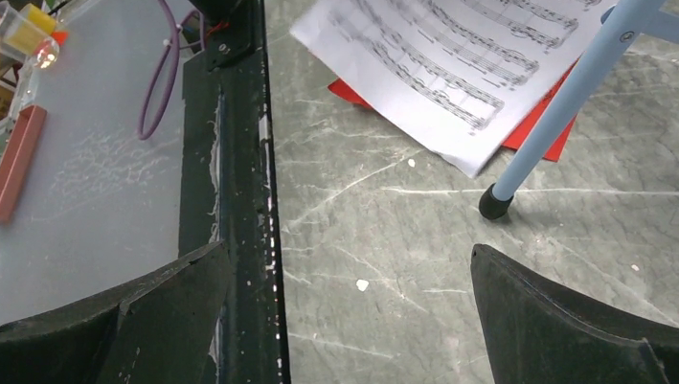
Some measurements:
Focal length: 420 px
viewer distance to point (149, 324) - 10 cm.
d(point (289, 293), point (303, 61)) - 25 cm.
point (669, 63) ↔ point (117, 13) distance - 81 cm.
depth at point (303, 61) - 46 cm.
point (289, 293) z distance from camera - 35 cm.
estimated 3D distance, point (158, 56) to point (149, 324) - 60 cm.
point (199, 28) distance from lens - 58 cm.
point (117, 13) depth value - 75 cm.
